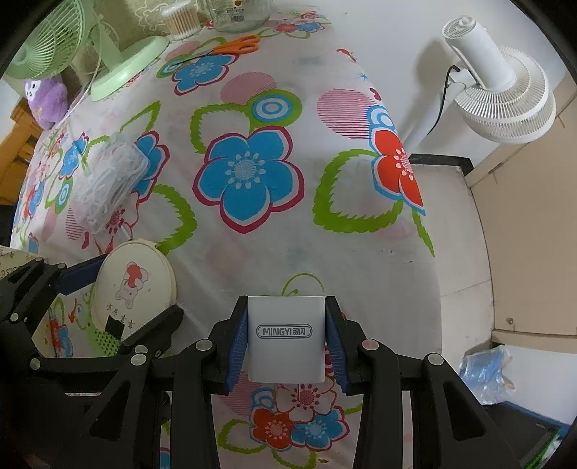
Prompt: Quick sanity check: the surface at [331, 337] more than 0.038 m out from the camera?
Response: yes

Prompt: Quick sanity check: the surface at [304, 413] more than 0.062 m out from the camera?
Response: yes

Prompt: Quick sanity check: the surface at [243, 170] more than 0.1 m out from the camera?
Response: yes

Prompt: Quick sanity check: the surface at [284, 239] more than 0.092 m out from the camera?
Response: yes

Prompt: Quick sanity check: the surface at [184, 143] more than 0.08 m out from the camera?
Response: yes

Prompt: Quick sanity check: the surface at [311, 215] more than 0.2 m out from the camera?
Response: no

